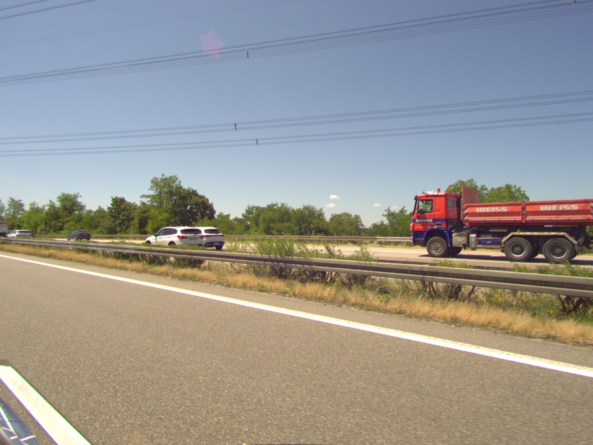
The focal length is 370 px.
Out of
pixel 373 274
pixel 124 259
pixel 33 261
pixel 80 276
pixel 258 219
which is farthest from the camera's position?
pixel 258 219

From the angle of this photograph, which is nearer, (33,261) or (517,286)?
(517,286)

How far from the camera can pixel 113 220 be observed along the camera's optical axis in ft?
215

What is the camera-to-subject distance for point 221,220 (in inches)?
2003

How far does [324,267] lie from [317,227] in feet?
90.0

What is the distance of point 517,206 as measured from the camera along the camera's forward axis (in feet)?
53.2

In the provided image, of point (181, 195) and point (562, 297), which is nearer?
point (562, 297)

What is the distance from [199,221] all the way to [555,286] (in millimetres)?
55646

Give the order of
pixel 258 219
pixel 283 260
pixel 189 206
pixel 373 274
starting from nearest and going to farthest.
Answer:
1. pixel 373 274
2. pixel 283 260
3. pixel 258 219
4. pixel 189 206

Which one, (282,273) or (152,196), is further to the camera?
(152,196)

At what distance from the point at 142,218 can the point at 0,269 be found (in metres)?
48.6

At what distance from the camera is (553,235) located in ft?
51.6

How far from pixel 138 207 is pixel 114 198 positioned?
10238 millimetres

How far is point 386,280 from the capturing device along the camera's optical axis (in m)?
7.96

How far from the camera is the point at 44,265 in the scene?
14.8 metres

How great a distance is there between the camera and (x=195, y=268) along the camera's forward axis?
502 inches

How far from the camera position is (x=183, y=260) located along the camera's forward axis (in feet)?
42.3

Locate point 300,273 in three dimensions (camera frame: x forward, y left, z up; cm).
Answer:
(925, -8, -124)

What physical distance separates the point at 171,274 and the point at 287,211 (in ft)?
91.3

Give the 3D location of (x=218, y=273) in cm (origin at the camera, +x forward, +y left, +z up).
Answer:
(1154, 243, -154)

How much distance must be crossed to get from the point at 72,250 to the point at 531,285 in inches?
834

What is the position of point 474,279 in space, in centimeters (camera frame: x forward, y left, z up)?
(661, -314, -98)

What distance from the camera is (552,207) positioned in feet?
50.9
